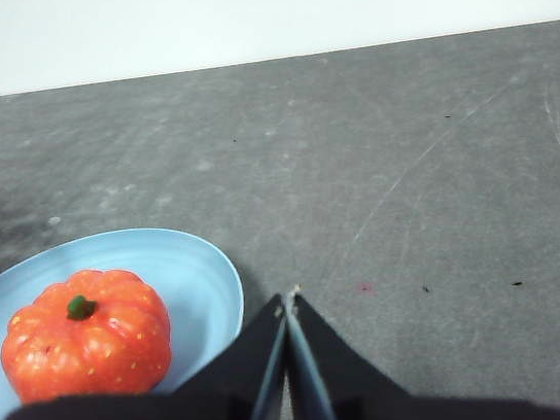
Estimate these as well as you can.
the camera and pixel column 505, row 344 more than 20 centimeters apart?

Yes.

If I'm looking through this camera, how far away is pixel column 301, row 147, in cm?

~46.5 centimeters.

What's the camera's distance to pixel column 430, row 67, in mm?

~592 millimeters.

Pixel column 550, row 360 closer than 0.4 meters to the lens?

Yes.

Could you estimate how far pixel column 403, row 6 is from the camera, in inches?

~26.9 inches.

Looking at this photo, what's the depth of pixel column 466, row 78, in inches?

~21.2 inches.

